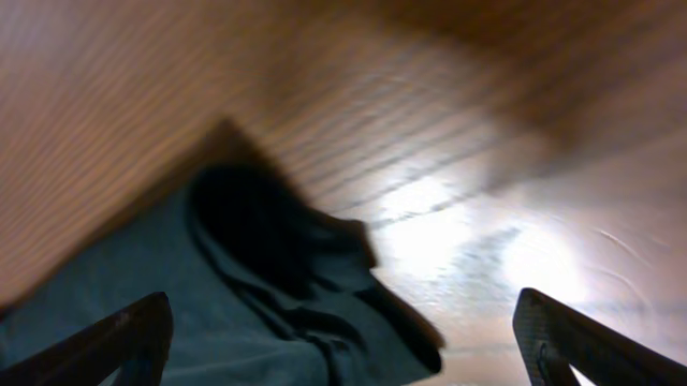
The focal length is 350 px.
Which ways, and how much each, should the gripper shift so its fingertips land on the dark fabric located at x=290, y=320?
A: 2.4 cm right; 5.5 cm up; 5.5 cm forward B: 2.4 cm left; 5.5 cm up; 5.5 cm forward C: 2.4 cm left; 5.5 cm down; 5.5 cm forward D: 2.4 cm right; 5.5 cm down; 5.5 cm forward
Answer:
C: 2.4 cm left; 5.5 cm down; 5.5 cm forward
